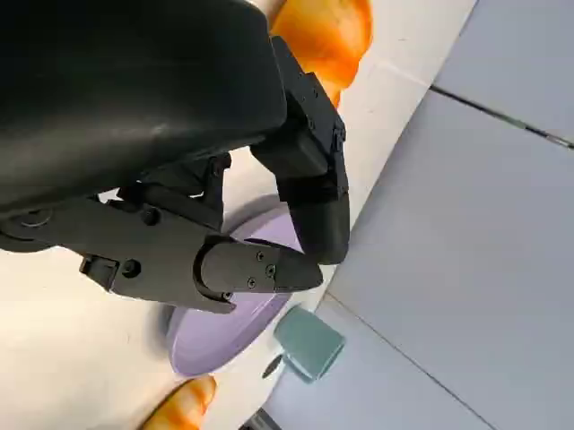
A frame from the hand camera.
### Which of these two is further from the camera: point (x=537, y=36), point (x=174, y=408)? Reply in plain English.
Point (x=537, y=36) lies farther out.

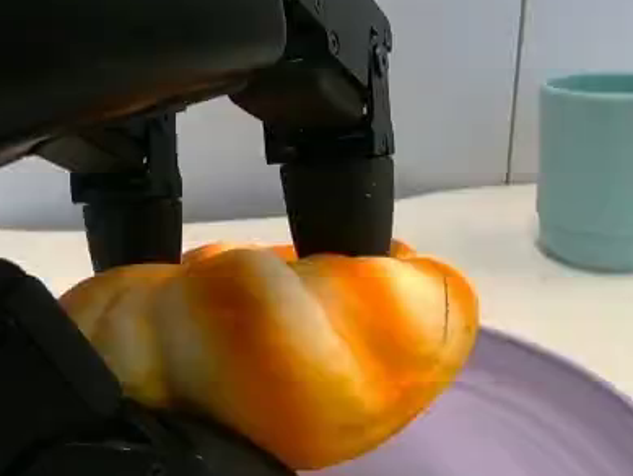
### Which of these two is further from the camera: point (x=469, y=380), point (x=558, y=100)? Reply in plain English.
Point (x=558, y=100) lies farther out.

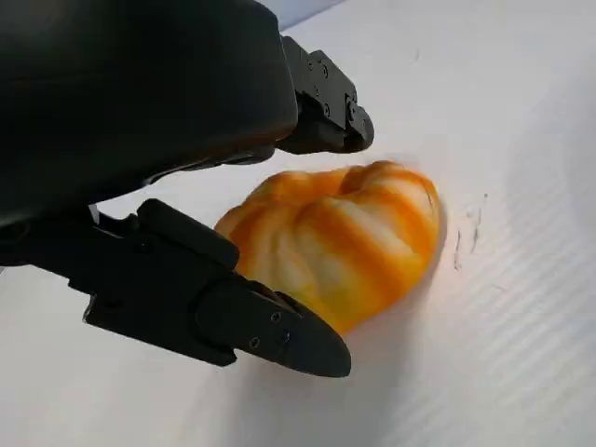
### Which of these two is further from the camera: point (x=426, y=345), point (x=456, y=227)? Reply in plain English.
Point (x=456, y=227) lies farther out.

